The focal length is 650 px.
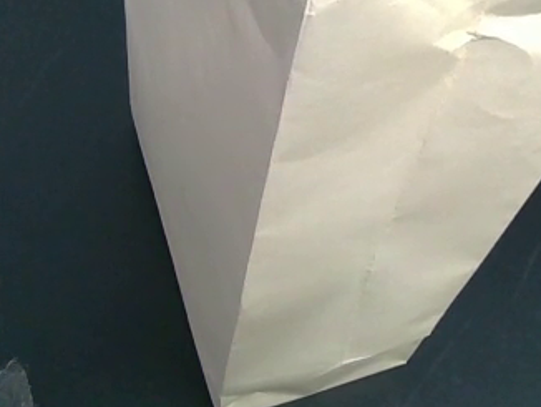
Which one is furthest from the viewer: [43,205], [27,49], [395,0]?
[27,49]

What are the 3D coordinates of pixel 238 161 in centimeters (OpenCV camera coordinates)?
(-1.0, -1.3, 20.0)

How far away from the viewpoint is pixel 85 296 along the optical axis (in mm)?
364

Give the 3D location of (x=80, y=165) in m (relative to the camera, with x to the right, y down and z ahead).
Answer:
(-0.117, -0.024, 0.414)

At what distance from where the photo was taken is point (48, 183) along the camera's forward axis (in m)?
0.403

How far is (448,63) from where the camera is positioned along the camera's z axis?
164 millimetres

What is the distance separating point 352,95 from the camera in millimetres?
161

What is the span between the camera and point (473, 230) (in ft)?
0.806

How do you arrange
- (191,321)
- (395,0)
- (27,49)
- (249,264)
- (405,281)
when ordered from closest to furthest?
(395,0) → (249,264) → (405,281) → (191,321) → (27,49)

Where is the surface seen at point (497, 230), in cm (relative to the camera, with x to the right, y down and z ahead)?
(9.0, 1.0, 25.2)

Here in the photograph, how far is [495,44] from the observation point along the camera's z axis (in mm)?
164

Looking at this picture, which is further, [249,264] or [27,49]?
[27,49]

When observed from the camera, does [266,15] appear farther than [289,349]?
No

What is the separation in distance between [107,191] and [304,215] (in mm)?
233

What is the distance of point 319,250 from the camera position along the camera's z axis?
22.0 cm

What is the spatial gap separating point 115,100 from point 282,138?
0.307 metres

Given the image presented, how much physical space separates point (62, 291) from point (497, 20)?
28.3 centimetres

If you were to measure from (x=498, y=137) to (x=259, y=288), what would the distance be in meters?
0.095

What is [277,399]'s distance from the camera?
1.099 ft

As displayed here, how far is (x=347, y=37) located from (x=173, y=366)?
247 millimetres

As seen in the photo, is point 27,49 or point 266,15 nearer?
point 266,15

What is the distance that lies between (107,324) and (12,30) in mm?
241

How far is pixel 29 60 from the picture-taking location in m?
0.459
